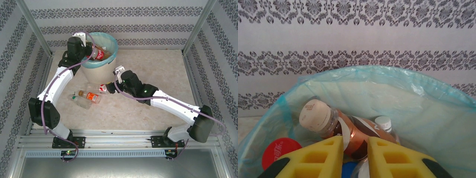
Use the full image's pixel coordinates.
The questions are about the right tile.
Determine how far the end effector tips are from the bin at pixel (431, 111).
7.0 in
